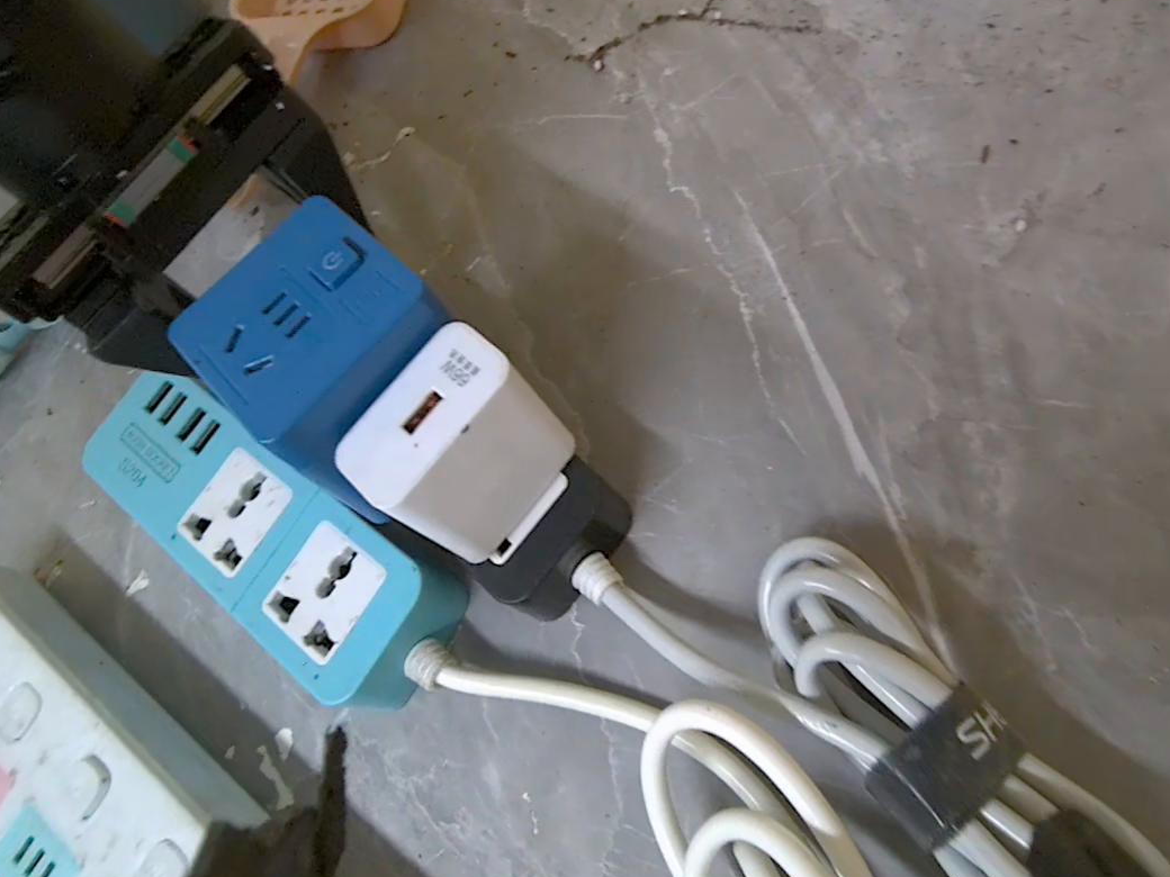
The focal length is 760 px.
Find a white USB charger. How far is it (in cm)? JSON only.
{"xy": [461, 440], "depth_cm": 19.6}
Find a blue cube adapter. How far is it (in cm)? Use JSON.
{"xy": [304, 327], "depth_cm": 20.3}
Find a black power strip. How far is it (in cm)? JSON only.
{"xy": [557, 547], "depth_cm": 23.3}
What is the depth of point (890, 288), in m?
0.280
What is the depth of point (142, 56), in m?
0.217
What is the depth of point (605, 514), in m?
0.246
